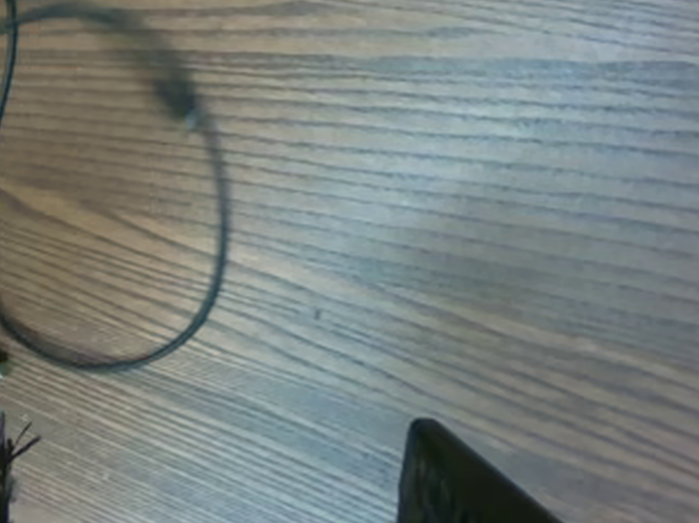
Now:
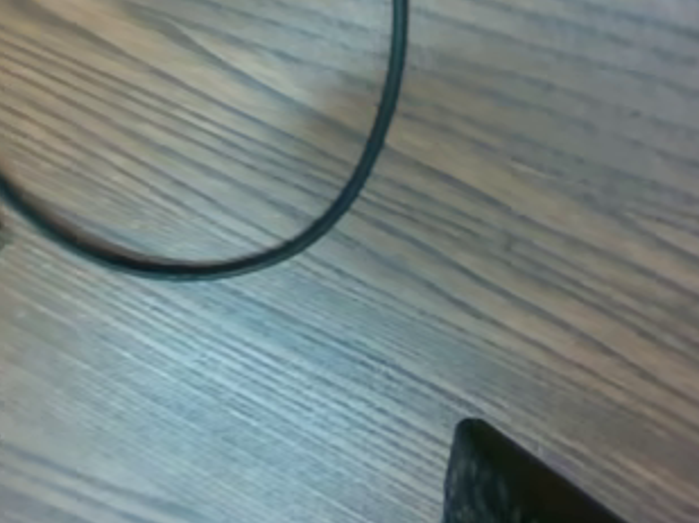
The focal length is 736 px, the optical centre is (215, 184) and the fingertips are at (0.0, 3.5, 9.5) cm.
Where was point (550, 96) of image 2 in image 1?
[320, 220]
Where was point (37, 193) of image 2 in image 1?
[32, 327]
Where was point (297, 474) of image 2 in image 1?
[217, 510]
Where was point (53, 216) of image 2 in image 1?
[43, 342]
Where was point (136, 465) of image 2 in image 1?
out of view
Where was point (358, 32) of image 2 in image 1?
[208, 198]
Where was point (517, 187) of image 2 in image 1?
[314, 277]
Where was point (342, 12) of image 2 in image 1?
[198, 188]
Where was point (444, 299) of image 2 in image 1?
[287, 358]
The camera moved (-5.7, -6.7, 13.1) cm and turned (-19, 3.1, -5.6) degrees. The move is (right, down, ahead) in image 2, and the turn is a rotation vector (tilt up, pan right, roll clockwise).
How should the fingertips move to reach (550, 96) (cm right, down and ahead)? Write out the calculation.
Match in image 1: (320, 220)
Lens distortion: small
Corrected for the turn = (320, 220) rotated by (19, -3.1, 5.6) degrees = (291, -20)
Parallax in x = 291 - 550 = -259 px
Pixels from centre = 291 - 215 = 76 px
Depth = (focal length * move right - pixels from centre * move ahead) / parallax = (736 * (-5.7) - 76 * 13.1) / (-259) = (-4195.2 - 995.6) / (-259) = -5190.8 / (-259) = 20.0 cm
Right of the camera = (x - centre x) * depth / focal length = (550 - 215) * 20.0 / 736 = 9.1 cm
Down from the camera = (y - centre y) * depth / focal length = (96 - 184) * 20.0 / 736 = -2.4 cm
From the fingertips = (right, down, depth) - fingertips = (9.1, -2.4, 20.0) - (0.0, 3.5, 9.5) = (9.1, -5.9, 10.5) cm
Between the fingers? no
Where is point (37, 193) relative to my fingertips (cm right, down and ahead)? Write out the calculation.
Match in image 1: (32, 327)
Lens distortion: small
Corrected for the turn = (32, 327) rotated by (19, -3.1, 5.6) degrees = (-11, 60)
Parallax in y = 60 - 193 = -133 px
Pixels from centre = 60 - 184 = -124 px
Depth = (focal length * move down - pixels from centre * move ahead) / parallax = (736 * (-6.7) - (-124) * 13.1) / (-133) = (-4931.2 - (-1624.4)) / (-133) = -3306.8 / (-133) = 24.9 cm
Right of the camera = (x - centre x) * depth / focal length = (37 - 215) * 24.9 / 736 = -6.0 cm
Down from the camera = (y - centre y) * depth / focal length = (193 - 184) * 24.9 / 736 = 0.3 cm
From the fingertips = (right, down, depth) - fingertips = (-6.0, 0.3, 24.9) - (0.0, 3.5, 9.5) = (-6.0, -3.2, 15.4) cm
Between the fingers? no
